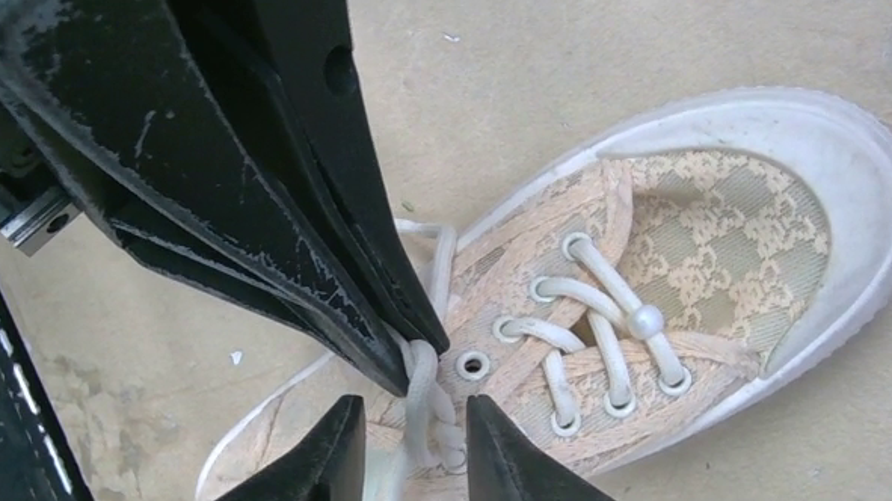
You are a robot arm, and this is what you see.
To line the gripper up with the shoe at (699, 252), it needs to move 3.3 inches right.
From where the picture was taken, the shoe is about 7.5 inches away.
